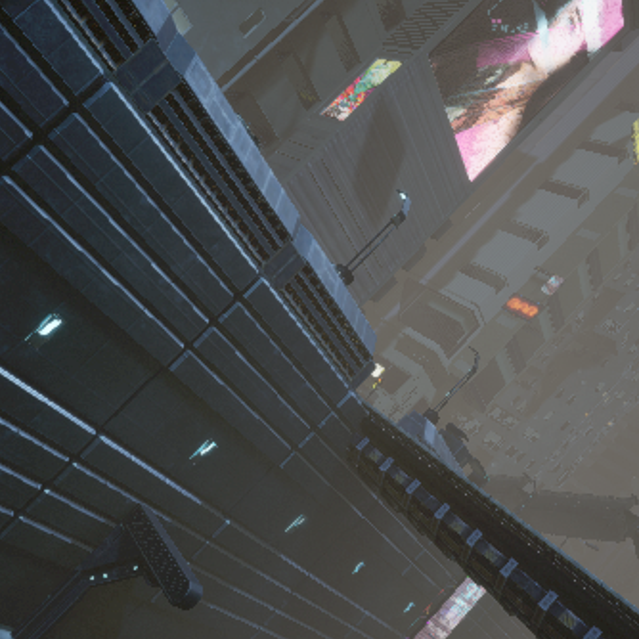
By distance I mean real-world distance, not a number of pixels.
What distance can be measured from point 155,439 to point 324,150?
1782 centimetres

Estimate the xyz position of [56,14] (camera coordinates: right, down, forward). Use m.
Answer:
(-4.83, -5.53, 12.13)

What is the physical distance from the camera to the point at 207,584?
67.2ft

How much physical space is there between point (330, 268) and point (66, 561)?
11506mm

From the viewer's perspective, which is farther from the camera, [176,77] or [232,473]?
[232,473]

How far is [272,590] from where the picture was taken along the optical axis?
22752mm

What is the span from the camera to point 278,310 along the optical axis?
1773 cm

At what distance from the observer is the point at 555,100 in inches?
1510

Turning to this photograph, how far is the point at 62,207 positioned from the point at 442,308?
160ft

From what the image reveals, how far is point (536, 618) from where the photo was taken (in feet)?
50.9

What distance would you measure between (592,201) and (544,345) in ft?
47.9

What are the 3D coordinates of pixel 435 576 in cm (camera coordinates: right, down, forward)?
(602, 1344, 3031)

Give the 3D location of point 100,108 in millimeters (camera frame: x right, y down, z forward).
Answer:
(-4420, -4188, 13100)

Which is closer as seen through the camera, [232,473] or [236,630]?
[232,473]

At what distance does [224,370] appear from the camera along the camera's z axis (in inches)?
686

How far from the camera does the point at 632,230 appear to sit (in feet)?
202

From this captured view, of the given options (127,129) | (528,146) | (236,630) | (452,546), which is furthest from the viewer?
(528,146)

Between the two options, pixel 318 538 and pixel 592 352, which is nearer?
pixel 318 538

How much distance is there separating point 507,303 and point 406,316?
32.0 ft

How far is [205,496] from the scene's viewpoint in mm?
19136

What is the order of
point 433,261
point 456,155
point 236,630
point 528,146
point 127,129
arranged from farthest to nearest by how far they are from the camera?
point 528,146 → point 433,261 → point 456,155 → point 236,630 → point 127,129

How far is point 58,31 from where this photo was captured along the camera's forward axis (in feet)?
40.1

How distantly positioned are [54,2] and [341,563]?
21582 mm
